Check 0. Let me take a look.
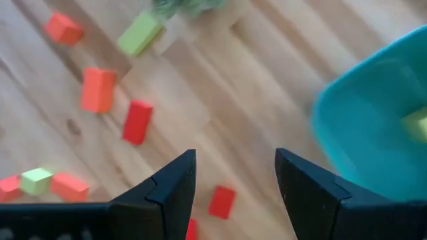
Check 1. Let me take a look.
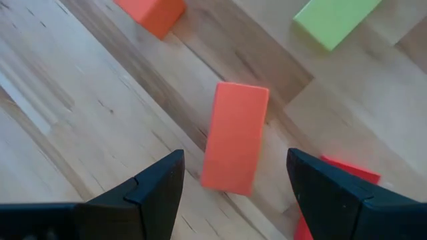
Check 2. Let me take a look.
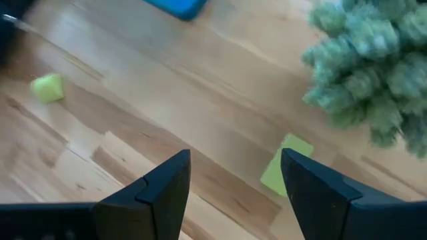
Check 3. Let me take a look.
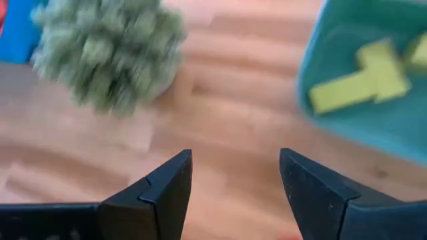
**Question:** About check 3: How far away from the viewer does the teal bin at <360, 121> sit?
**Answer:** 24.4 cm

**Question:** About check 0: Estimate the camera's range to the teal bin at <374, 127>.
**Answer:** 26.2 cm

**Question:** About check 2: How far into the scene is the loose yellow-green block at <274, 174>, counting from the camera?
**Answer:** 22.7 cm

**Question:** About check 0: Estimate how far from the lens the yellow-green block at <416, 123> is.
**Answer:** 23.5 cm

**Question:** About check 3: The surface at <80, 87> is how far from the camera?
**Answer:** 21.3 cm

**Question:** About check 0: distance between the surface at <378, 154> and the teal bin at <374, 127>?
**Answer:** 3.5 cm

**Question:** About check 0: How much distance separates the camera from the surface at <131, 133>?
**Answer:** 31.9 cm

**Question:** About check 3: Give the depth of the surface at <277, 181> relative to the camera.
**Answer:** 26.4 cm

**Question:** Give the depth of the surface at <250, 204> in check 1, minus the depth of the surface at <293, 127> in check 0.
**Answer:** -13.5 cm

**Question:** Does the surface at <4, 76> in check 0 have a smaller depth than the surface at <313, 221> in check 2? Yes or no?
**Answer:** no

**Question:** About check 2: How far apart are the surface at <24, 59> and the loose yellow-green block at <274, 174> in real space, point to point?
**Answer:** 39.0 cm

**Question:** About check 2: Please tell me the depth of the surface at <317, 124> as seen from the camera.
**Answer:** 23.9 cm

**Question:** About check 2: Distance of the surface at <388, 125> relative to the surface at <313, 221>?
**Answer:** 10.3 cm

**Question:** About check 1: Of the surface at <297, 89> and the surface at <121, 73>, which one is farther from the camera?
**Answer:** the surface at <121, 73>

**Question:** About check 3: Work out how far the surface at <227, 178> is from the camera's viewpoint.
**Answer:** 27.9 cm

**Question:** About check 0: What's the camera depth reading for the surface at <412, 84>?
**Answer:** 24.6 cm

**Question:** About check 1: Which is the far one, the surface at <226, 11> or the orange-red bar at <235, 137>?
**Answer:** the surface at <226, 11>

